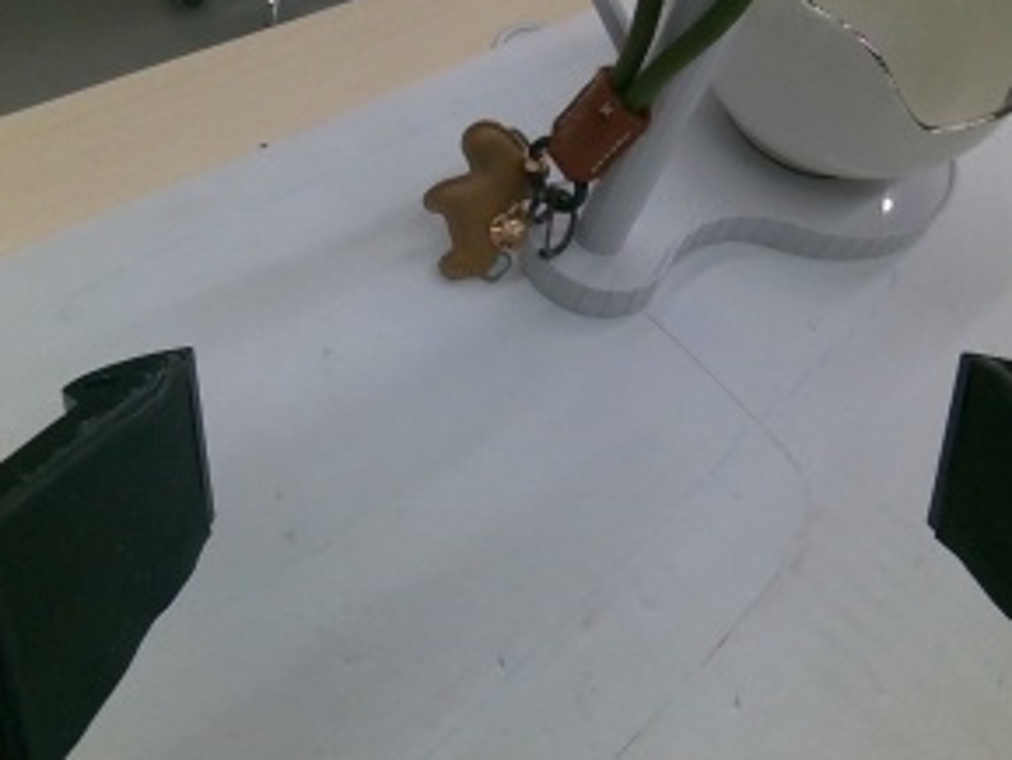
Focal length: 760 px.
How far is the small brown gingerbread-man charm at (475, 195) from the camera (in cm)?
26.9
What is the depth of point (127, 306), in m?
0.250
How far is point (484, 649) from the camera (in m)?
0.215
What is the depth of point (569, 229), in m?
0.285
